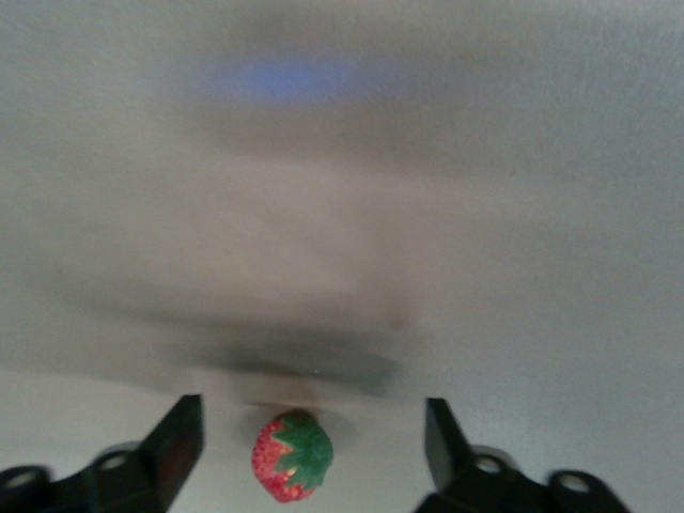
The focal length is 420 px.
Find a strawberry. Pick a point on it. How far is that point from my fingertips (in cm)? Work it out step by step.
Where the fingertips would meet: pixel (317, 408), depth ~ 16.4 cm
Strawberry: pixel (293, 449), depth ~ 16.0 cm
Forward = object depth - fingertip depth = 16.0 - 16.4 = -0.4 cm
Right of the fingertips ~ -0.9 cm
Down from the fingertips ~ 1.5 cm
Distance = sqrt(forward**2 + right**2 + down**2) = sqrt((-0.4)**2 + (-0.9)**2 + 1.5**2) = 1.8 cm
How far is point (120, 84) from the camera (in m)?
0.105
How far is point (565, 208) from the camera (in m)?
0.122
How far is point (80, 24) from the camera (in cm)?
9.7
